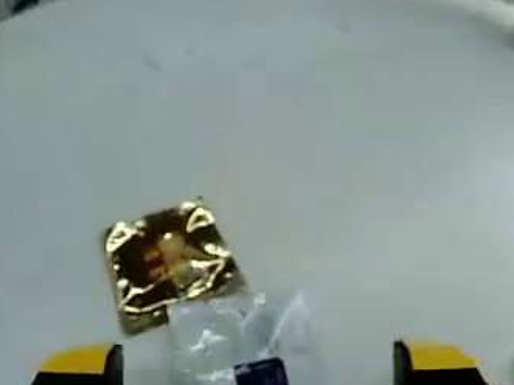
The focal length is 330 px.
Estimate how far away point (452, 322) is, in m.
0.139
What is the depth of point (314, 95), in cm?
26.3
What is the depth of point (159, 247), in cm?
17.0
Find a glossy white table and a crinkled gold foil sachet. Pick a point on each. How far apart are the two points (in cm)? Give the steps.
Glossy white table: at (340, 103), depth ≈ 25.7 cm
Crinkled gold foil sachet: at (168, 266), depth ≈ 16.3 cm
Gap across the image ≈ 16.5 cm
Depth gap = 25.7 - 16.3 = 9.4 cm
Straight-line distance = sqrt(gap across the image^2 + depth gap^2) = sqrt(16.5^2 + 9.4^2) = 19.0 cm
